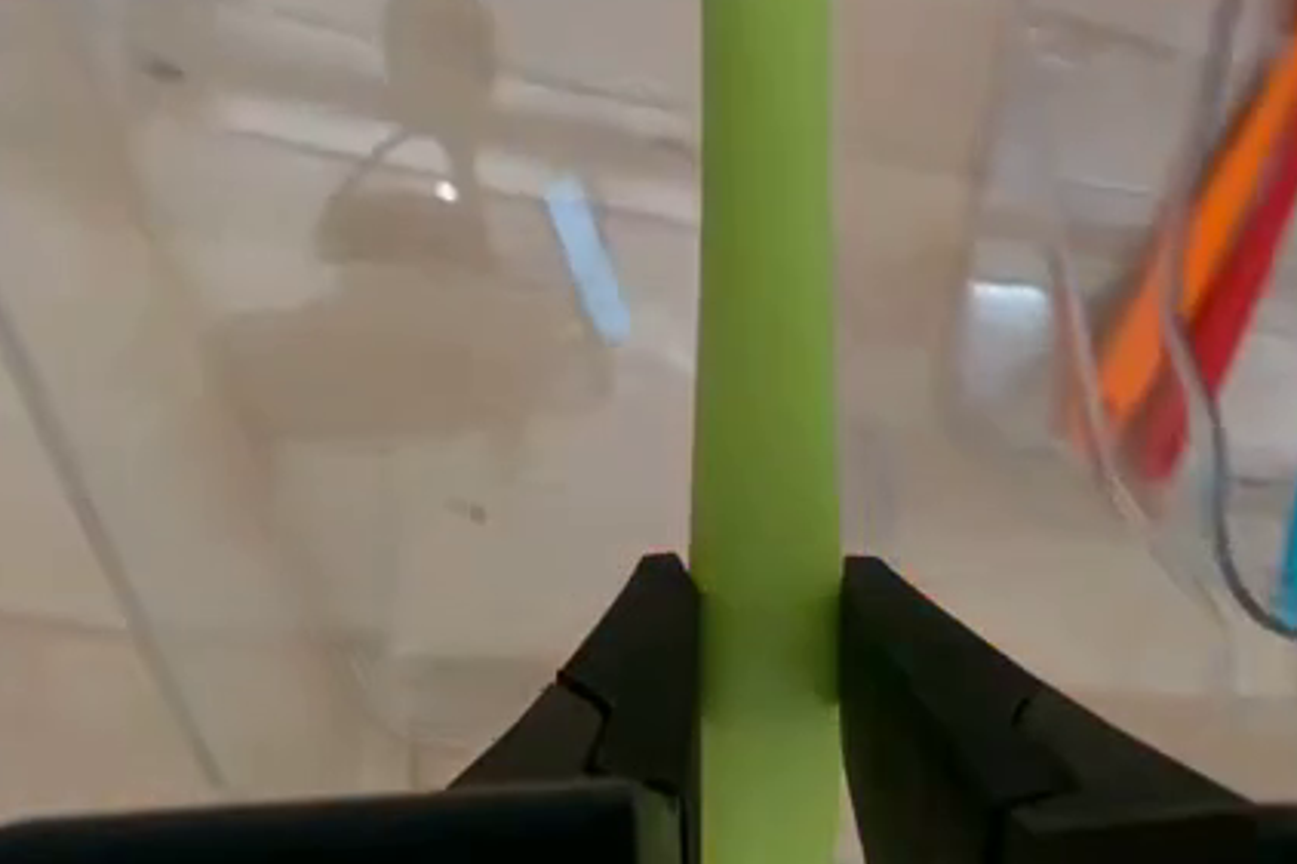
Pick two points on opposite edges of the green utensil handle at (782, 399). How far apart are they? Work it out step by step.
Physical size ≈ 1.3 cm
Edge pixels: (699, 399), (831, 399)
Size in the image = 831 − 699 = 132 px
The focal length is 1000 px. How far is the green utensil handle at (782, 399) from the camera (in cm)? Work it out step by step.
Depth = focal length × physical size / size in the image = 1000 × 1.3 / 132 = 9.8 cm
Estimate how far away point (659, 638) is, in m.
0.084
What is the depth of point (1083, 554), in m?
0.294
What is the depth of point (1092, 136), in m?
0.271
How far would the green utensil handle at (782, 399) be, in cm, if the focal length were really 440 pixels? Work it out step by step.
Depth = focal length × physical size / size in the image = 440 × 1.3 / 132 = 4.3 cm
